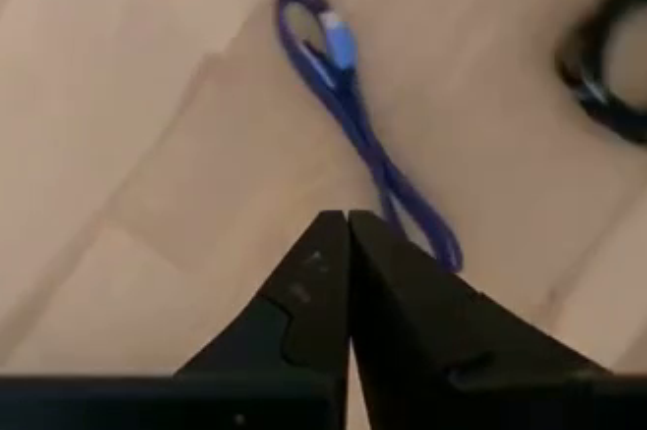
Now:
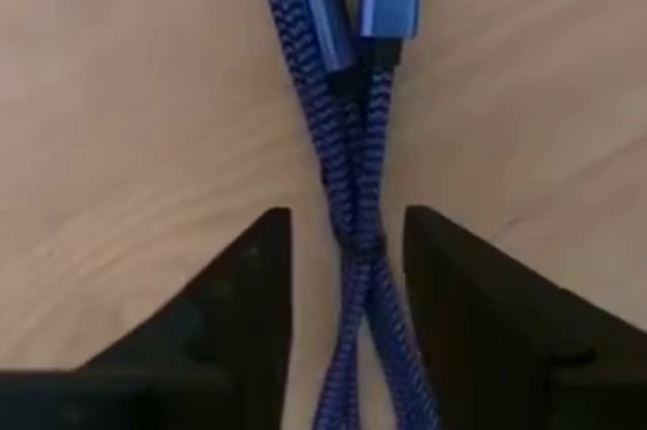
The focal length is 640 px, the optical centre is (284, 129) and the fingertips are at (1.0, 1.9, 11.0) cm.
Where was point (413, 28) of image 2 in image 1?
[358, 59]
